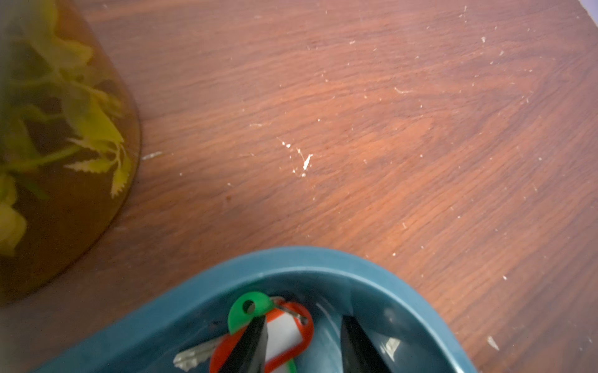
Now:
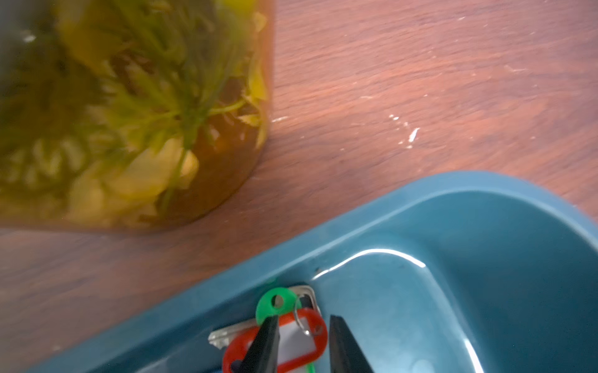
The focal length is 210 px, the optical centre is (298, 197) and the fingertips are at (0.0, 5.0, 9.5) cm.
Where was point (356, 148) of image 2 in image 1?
[245, 181]
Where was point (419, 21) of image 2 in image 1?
[311, 44]
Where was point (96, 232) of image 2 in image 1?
out of view
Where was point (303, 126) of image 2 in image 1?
[182, 162]
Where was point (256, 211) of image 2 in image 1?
[120, 268]
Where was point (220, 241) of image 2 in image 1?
[69, 313]
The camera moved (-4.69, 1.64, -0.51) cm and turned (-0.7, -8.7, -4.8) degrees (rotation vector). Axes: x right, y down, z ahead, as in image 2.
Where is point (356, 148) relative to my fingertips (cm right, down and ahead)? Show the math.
In image 1: (245, 181)
Lens distortion: small
Without the rotation = (245, 181) rotated by (0.7, 8.7, 4.8) degrees = (279, 176)
Parallax in x = 279 - 356 = -77 px
Pixels from centre = 279 - 298 = -19 px
Depth = (focal length * move right - pixels from centre * move ahead) / parallax = (210 * (-4.69) - (-19) * (-0.51)) / (-77) = (-984.9 - 9.69) / (-77) = -994.59 / (-77) = 12.9 cm
Right of the camera = (x - centre x) * depth / focal length = (356 - 298) * 12.9 / 210 = 3.6 cm
Down from the camera = (y - centre y) * depth / focal length = (148 - 197) * 12.9 / 210 = -3.0 cm
Offset = (right, down, depth) - fingertips = (3.6, -3.0, 12.9) - (0.0, 5.0, 9.5) = (3.6, -8.0, 3.4) cm
If I closed now, would that point be between the fingertips? no
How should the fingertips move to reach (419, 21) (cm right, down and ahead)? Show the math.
In image 1: (311, 44)
Lens distortion: small
Without the rotation = (311, 44) rotated by (0.7, 8.7, 4.8) degrees = (357, 39)
Parallax in x = 357 - 419 = -62 px
Pixels from centre = 357 - 298 = 59 px
Depth = (focal length * move right - pixels from centre * move ahead) / parallax = (210 * (-4.69) - 59 * (-0.51)) / (-62) = (-984.9 - (-30.09)) / (-62) = -954.81 / (-62) = 15.4 cm
Right of the camera ~ 8.9 cm
Down from the camera ~ -12.2 cm
Offset = (right, down, depth) - fingertips = (8.9, -12.2, 15.4) - (0.0, 5.0, 9.5) = (8.9, -17.2, 5.9) cm
If I closed now, would that point be between the fingertips? no
